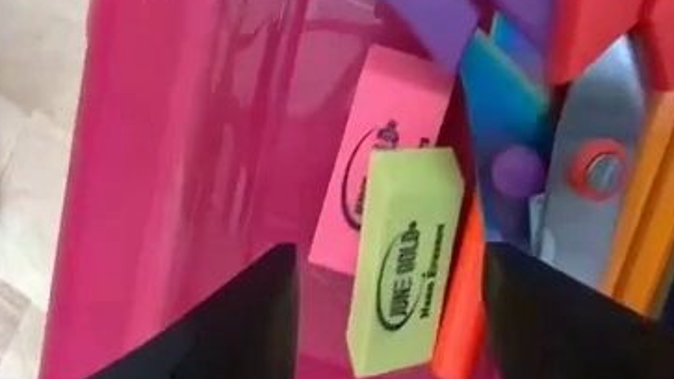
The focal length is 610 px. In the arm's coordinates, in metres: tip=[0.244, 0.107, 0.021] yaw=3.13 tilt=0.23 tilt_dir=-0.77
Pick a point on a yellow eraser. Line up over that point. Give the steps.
Yellow eraser: pixel (403, 259)
Where the gripper would land: (395, 245)
Offset right in the picture: about 0.001 m
Offset up in the picture: about -0.003 m
Picture right, in the arm's axes = (cos(yaw), sin(yaw)) = (cos(3.13), sin(3.13)) = (-1.000, 0.012)
Picture up, in the arm's axes = (-sin(yaw), cos(yaw)) = (-0.012, -1.000)
Move = offset right * picture right + offset up * picture up = 0.001 * (-1.000, 0.012) + (-0.003) * (-0.012, -1.000) = (-0.001, 0.003) m
Goal = tip + move = (0.244, 0.107) + (-0.001, 0.003) = (0.243, 0.110) m
Length of the move = sqrt((-0.001)^2 + 0.003^2) = 0.003 m
Lined up before moving (within 0.02 m)? 0.003 < 0.02, so yes
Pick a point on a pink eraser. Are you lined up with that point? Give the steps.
Pink eraser: pixel (388, 130)
Where the gripper would land: (395, 245)
Offset right in the picture: about -0.003 m
Offset up in the picture: about 0.021 m
Picture right, in the arm's axes = (cos(yaw), sin(yaw)) = (cos(3.13), sin(3.13)) = (-1.000, 0.012)
Picture up, in the arm's axes = (-sin(yaw), cos(yaw)) = (-0.012, -1.000)
Move = offset right * picture right + offset up * picture up = -0.003 * (-1.000, 0.012) + 0.021 * (-0.012, -1.000) = (0.003, -0.021) m
Goal = tip + move = (0.244, 0.107) + (0.003, -0.021) = (0.247, 0.086) m
Length of the move = sqrt(0.003^2 + (-0.021)^2) = 0.021 m
Lined up (within 0.02 m)? 0.021 >= 0.02, so no
